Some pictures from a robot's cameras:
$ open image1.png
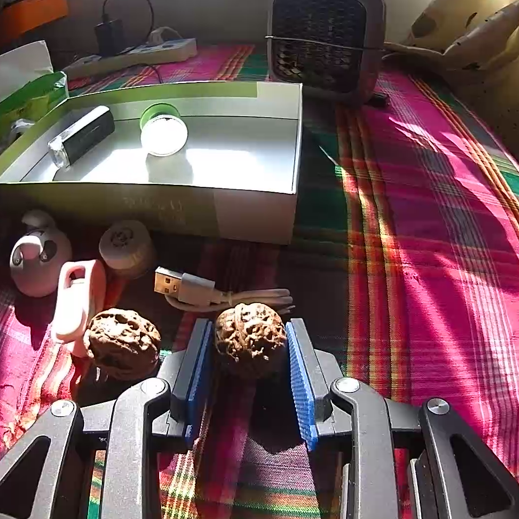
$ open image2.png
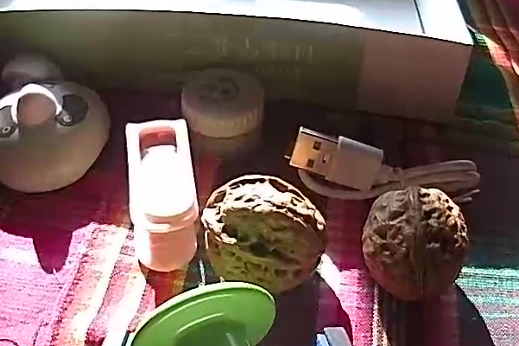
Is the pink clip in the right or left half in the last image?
left
